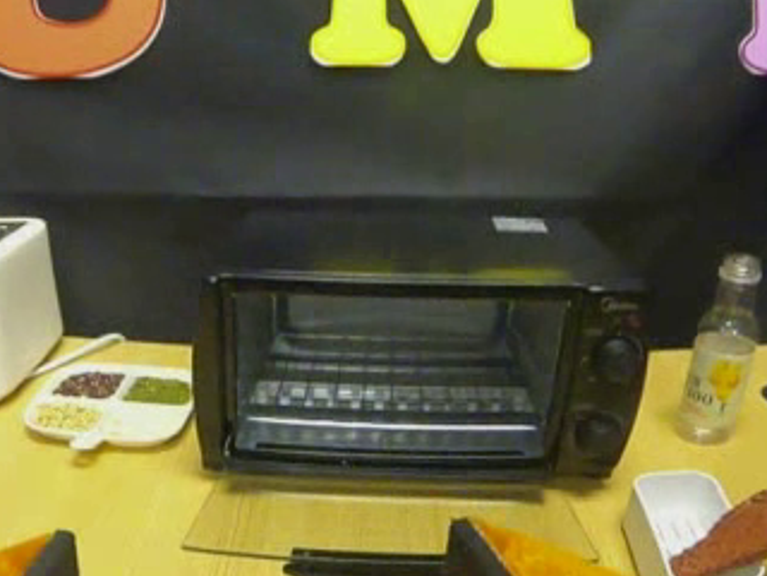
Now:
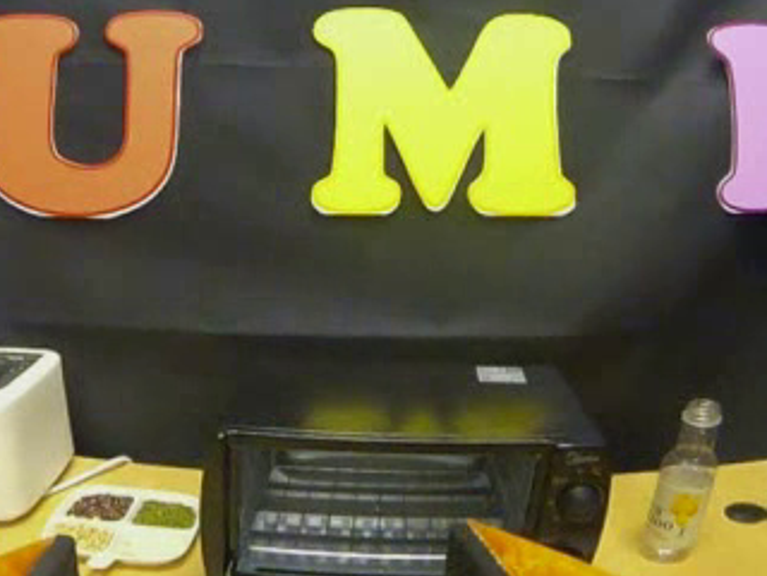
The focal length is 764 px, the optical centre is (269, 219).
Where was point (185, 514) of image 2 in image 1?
[180, 390]
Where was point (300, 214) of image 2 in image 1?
[299, 66]
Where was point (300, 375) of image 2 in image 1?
[303, 227]
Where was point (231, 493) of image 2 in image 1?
[227, 352]
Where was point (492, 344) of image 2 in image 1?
[508, 202]
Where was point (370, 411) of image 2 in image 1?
[380, 257]
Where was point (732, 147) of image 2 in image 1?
[753, 6]
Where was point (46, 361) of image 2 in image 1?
[30, 228]
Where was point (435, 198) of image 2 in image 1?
[441, 48]
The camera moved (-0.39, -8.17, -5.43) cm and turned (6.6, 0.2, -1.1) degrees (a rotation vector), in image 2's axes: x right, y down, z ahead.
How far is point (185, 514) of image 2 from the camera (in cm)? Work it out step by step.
Match in image 1: (180, 390)
Lens distortion: too large to triangulate
Depth by eye ≈ 71.2 cm
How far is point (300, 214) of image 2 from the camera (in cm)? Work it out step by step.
Match in image 1: (299, 66)
Lens distortion: too large to triangulate
Depth by eye ≈ 90.9 cm
